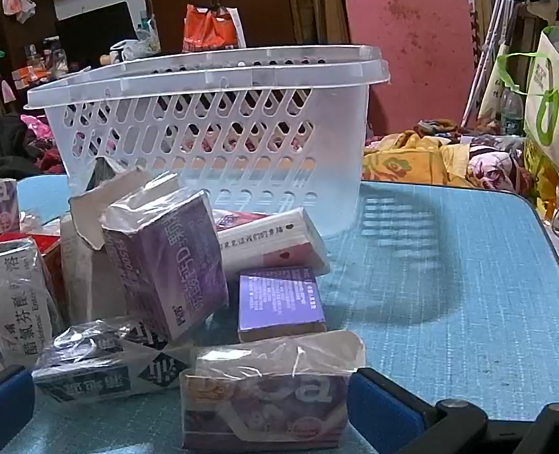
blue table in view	Y
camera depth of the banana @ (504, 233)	banana not found
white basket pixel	(219, 130)
